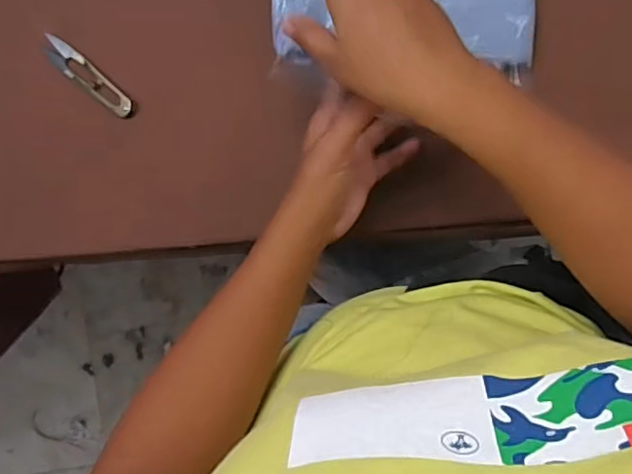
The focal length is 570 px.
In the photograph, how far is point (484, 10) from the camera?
0.443 metres

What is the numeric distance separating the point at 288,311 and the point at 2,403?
4.704 ft

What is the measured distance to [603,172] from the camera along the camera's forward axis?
28.2cm

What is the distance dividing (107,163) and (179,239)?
0.088m

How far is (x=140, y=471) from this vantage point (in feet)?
1.098

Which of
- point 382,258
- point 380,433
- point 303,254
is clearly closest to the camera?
point 380,433

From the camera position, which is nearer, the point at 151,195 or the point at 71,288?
the point at 151,195

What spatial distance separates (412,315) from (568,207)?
0.350 ft

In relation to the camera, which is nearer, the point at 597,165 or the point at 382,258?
the point at 597,165

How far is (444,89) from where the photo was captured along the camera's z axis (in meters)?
0.302

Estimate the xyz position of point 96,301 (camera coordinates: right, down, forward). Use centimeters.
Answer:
(-54.5, 16.0, 143.0)

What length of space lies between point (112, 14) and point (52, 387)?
127.7 cm

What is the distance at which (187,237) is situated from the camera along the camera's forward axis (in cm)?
49.4

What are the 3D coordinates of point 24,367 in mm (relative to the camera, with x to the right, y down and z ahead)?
(-750, 337, 1483)

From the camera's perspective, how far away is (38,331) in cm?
143.5

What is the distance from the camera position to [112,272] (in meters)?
1.413

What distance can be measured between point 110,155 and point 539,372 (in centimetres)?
39.0

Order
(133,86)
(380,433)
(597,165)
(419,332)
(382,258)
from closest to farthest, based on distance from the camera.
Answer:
(380,433) < (597,165) < (419,332) < (133,86) < (382,258)

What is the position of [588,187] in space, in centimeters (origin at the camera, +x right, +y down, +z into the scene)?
(13.8, -2.5, 28.7)

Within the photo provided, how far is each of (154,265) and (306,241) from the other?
111.5cm

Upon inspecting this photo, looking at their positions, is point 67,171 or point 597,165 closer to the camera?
point 597,165

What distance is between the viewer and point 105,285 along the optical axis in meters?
1.420

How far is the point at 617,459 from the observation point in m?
0.185
